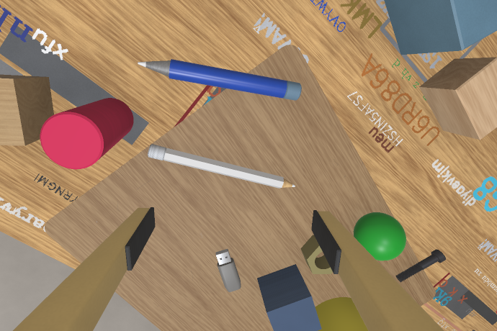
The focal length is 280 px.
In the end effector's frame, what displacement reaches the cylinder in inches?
3.0 inches to the left, 1.4 inches up and 1.0 inches forward
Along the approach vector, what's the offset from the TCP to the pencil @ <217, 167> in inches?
approximately 3.9 inches
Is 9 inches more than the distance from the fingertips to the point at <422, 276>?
no
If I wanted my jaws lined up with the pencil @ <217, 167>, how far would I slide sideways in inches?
0.6 inches to the left
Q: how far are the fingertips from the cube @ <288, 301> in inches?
approximately 6.2 inches
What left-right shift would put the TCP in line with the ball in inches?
4.9 inches to the right
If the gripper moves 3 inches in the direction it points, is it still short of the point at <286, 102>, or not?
yes
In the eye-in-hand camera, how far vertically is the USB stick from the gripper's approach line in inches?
4.4 inches down
